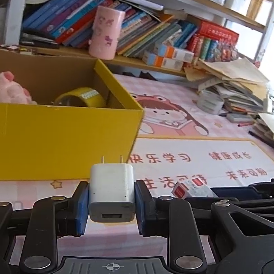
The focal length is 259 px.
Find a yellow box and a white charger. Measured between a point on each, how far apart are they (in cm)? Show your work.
Yellow box: at (48, 142), depth ≈ 30.3 cm
White charger: at (112, 189), depth ≈ 12.3 cm
Gap in the image plane ≈ 7.9 cm
Depth gap = 30.3 - 12.3 = 18.0 cm
Straight-line distance = sqrt(gap in the image plane^2 + depth gap^2) = sqrt(7.9^2 + 18.0^2) = 19.7 cm
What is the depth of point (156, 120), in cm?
59.4
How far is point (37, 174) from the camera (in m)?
0.33
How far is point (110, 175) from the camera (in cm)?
13.0
